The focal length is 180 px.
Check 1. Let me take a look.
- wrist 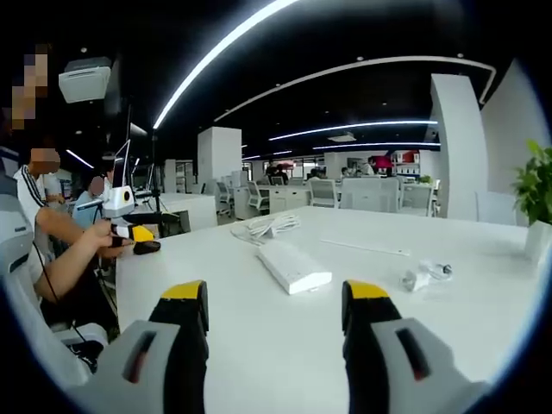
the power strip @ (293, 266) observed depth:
35.6 cm.
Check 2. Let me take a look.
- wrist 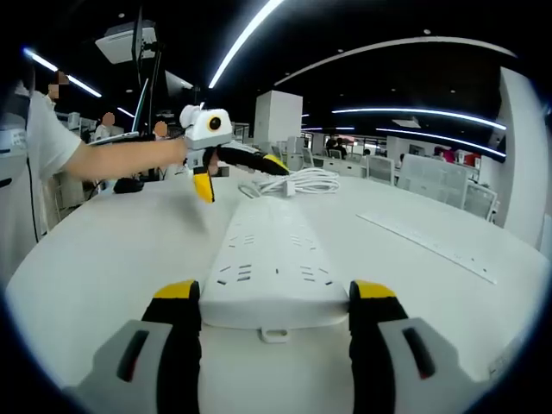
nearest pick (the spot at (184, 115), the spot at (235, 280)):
The spot at (235, 280).
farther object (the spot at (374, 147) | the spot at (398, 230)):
The spot at (374, 147).
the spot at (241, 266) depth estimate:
12.2 cm.
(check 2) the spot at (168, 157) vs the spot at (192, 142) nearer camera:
The spot at (192, 142).
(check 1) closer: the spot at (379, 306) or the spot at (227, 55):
The spot at (379, 306).
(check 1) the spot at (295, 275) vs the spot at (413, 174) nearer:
The spot at (295, 275).
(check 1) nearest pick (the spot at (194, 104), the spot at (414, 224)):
The spot at (414, 224).
